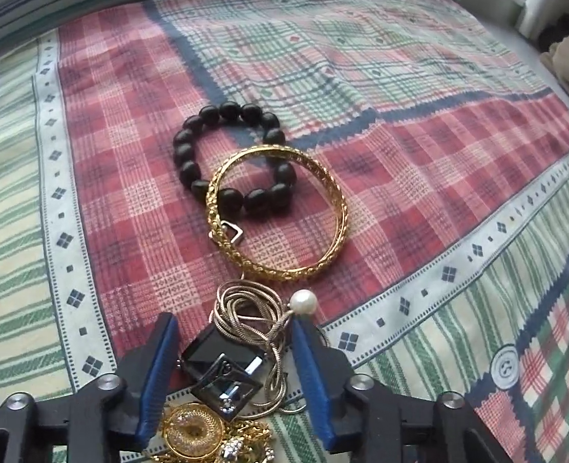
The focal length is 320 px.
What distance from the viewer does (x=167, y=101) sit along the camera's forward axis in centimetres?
17.8

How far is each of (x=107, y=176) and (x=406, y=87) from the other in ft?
0.749

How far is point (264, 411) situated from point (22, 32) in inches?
15.37

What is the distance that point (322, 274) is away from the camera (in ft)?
0.454

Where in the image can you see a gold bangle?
(279, 215)

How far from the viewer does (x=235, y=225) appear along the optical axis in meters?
0.141

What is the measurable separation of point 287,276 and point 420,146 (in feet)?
0.430

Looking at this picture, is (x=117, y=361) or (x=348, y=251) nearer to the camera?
(x=117, y=361)

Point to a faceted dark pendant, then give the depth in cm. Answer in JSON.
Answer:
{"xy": [222, 371], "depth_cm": 10.5}

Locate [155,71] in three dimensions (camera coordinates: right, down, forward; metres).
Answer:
(-0.086, -0.115, 0.190)

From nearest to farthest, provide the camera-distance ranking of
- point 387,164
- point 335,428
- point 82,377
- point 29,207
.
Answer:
point 335,428 < point 82,377 < point 29,207 < point 387,164

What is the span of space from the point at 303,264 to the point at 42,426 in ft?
0.380

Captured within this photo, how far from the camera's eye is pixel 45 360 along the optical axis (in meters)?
0.098

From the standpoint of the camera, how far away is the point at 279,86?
0.649 feet

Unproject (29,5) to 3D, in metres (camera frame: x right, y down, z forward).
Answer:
(-0.246, -0.242, 0.180)

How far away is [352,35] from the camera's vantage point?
259 millimetres

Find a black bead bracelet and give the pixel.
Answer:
(231, 201)

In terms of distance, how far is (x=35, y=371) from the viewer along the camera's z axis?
9.4 centimetres

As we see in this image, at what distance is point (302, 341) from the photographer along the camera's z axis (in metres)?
0.100

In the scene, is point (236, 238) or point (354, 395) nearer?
point (354, 395)

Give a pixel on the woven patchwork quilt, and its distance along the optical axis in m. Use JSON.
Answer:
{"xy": [415, 189], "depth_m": 0.166}
